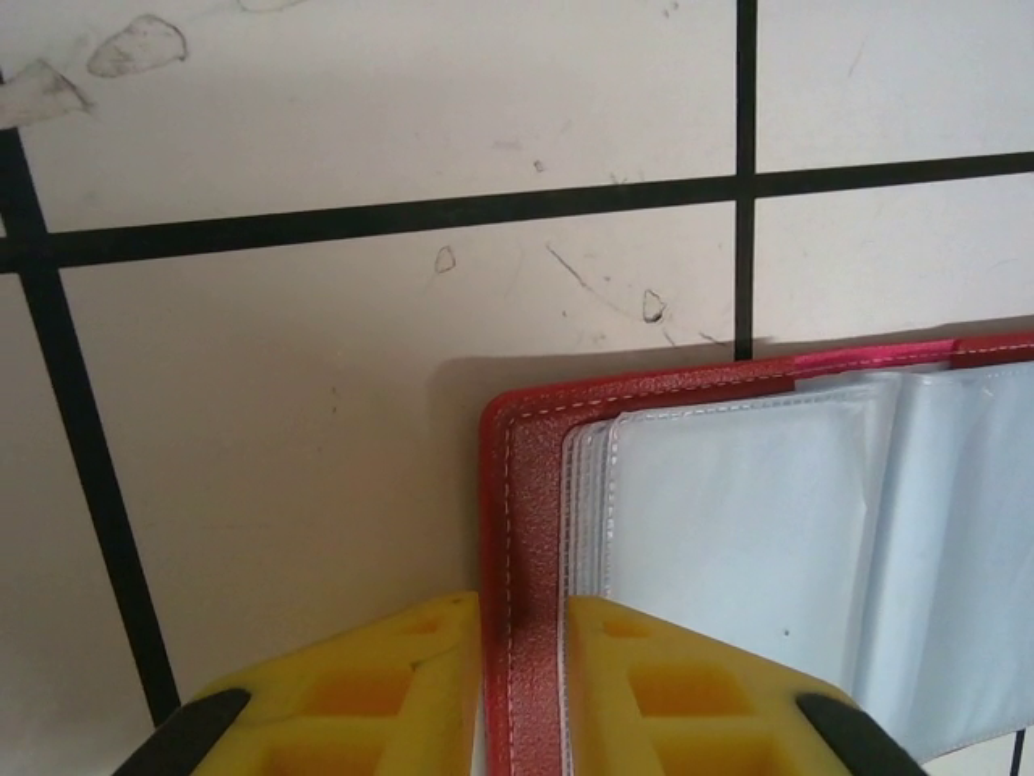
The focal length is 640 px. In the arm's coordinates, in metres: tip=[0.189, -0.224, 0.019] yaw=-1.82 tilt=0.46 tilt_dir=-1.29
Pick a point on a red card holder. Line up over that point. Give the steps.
Red card holder: at (521, 485)
Where the gripper would land: (502, 596)
Error right in the picture ≈ 0.004 m
Error up in the picture ≈ 0.018 m
Picture right, in the arm's axes = (cos(yaw), sin(yaw)) = (cos(-1.82), sin(-1.82)) = (-0.247, -0.969)
Picture up, in the arm's axes = (-sin(yaw), cos(yaw)) = (0.969, -0.247)
Move = error right × picture right + error up × picture up = 0.004 × (-0.247, -0.969) + 0.018 × (0.969, -0.247) = (0.016, -0.008) m
Goal = tip + move = (0.189, -0.224) + (0.016, -0.008) = (0.205, -0.232) m
Length of the move = √(0.016² + (-0.008)²) = 0.018 m
Lined up to begin with (within 0.02 m)? 0.018 < 0.02, so yes
